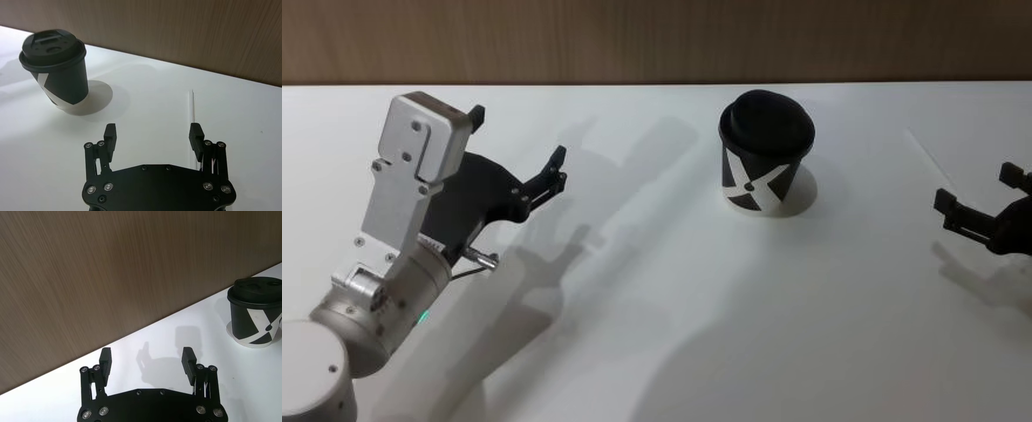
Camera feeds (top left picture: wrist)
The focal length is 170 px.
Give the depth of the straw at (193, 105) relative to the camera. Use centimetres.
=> 31.1cm.
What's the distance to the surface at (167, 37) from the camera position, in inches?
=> 14.2in.
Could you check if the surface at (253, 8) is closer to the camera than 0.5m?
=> Yes.
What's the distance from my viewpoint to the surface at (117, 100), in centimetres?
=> 31.6cm.
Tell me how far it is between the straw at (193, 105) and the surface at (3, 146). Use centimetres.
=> 30.6cm.
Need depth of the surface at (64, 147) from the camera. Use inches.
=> 9.9in.
